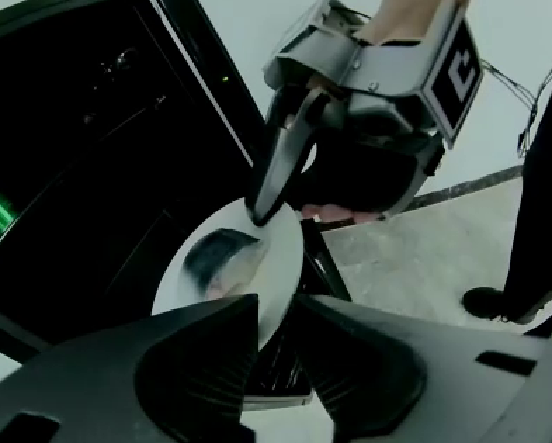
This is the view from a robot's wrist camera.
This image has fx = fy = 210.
Query: I want to know how far the surface at <193, 79> is from the camera. Give it in inches.
Result: 9.1
Query: Work out how far the surface at <415, 166> is from the surface at <283, 58>. Give it in inches.
Result: 4.3
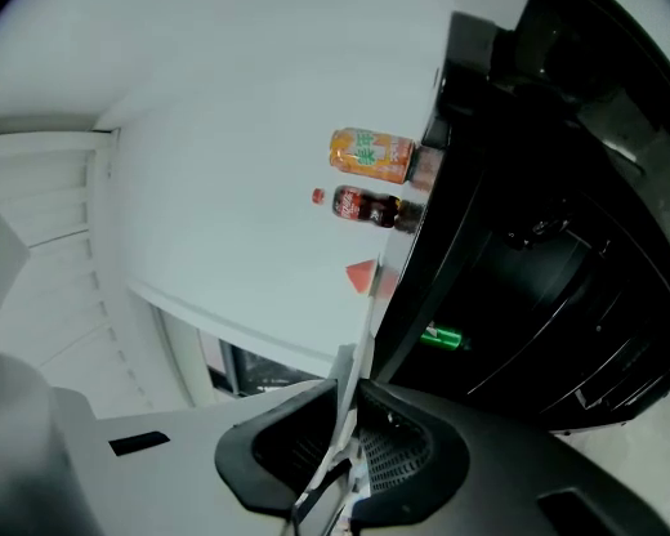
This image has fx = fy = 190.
Query: I want to know how far the surface at <232, 330> is from the camera. Give it in inches.
Result: 28.8
Query: Work out how far the surface at <201, 219> is from the surface at <169, 246>. Give it in inches.
Result: 10.5
